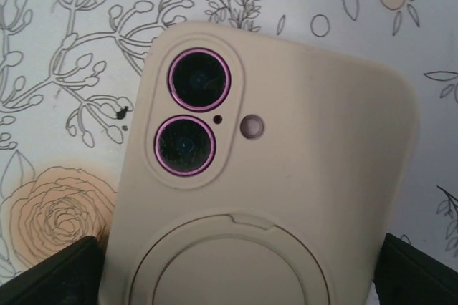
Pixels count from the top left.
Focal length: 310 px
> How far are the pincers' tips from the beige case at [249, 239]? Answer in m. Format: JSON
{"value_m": 0.012}
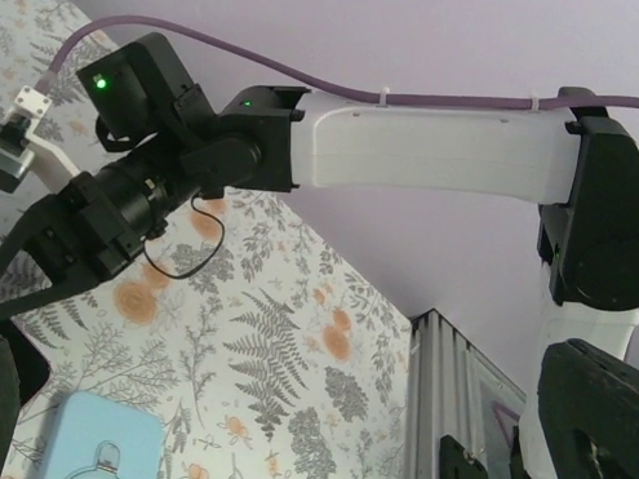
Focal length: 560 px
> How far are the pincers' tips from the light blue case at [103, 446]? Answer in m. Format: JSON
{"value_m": 0.322}
